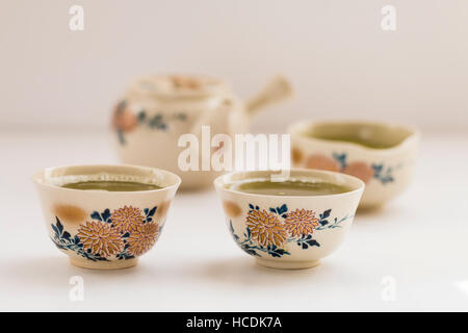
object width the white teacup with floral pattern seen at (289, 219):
7.6 centimeters
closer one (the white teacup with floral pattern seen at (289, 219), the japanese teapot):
the white teacup with floral pattern
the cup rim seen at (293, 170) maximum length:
9.3 centimeters
